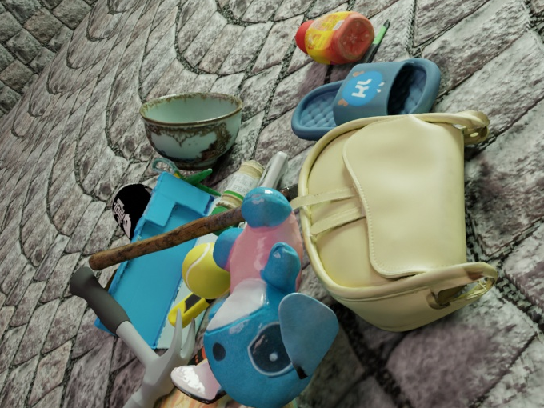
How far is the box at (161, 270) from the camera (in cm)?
99.8
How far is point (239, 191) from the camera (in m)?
0.95
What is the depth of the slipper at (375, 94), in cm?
83.4
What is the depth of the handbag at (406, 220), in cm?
67.2
